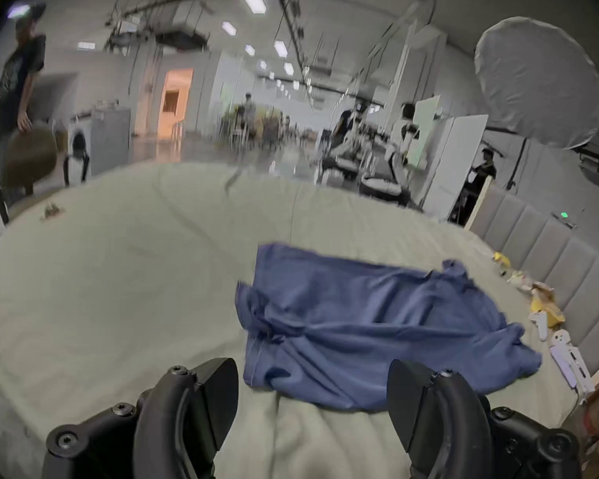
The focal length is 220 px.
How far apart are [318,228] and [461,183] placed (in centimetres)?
278.6

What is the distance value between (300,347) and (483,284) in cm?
66.1

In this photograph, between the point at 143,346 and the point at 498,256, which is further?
the point at 498,256

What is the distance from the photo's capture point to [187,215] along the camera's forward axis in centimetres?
49.6

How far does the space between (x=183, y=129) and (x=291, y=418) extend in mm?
7603

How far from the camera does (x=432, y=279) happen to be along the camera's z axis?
0.465m

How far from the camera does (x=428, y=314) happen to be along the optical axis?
0.358 metres

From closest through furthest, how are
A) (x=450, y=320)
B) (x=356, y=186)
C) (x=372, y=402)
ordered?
(x=372, y=402) < (x=450, y=320) < (x=356, y=186)

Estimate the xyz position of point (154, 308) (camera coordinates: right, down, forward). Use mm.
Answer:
(-197, 86, 248)

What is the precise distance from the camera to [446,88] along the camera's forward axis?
4558mm

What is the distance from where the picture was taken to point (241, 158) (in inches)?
168.51

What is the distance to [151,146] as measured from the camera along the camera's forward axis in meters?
4.336

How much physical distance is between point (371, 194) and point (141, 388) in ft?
10.004

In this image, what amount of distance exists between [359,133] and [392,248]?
11.740 ft

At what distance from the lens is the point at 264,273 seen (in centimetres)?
35.9

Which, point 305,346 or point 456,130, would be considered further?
point 456,130

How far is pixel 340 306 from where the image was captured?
0.331 meters

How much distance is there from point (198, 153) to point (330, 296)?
15.589 ft

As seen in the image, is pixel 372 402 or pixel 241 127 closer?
pixel 372 402

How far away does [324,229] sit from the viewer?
1.924 ft

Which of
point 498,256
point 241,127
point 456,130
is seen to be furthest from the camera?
point 241,127

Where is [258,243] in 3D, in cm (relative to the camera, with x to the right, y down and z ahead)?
(-8.4, 0.7, 45.1)

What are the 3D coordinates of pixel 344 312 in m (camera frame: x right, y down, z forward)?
(0.068, 0.111, 0.318)
